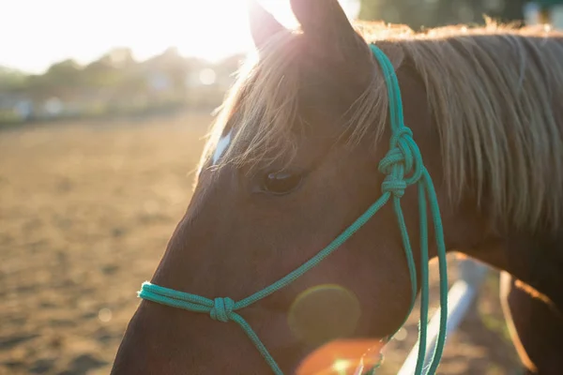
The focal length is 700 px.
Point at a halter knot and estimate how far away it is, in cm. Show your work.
Position in the image: (401, 163)
Opposite edges: (395, 196), (407, 127)
Size in the image = √((407 − 395)² + (196 − 127)²) = 70 px
True size ≈ 9.0 cm
Distance from the camera = focal length × true size / size in the image = 700 × 9.0 / 70 = 90.0 cm
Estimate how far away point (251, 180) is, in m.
0.88
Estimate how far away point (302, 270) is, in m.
0.88
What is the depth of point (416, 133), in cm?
94.4
